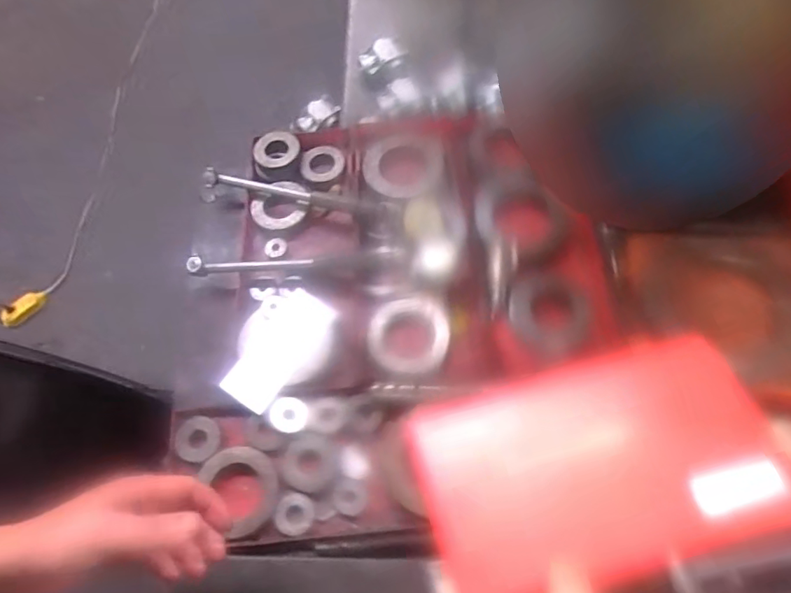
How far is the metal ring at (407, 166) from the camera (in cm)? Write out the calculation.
Opposite edges: (361, 166), (444, 166)
Actual size ≈ 11.7 cm
Size in pixels = 444 - 361 = 83 px
Focal length ≈ 520 px
Distance from the camera = focal length * actual size / size in pixels = 520 * 11.7 / 83 = 73.3 cm
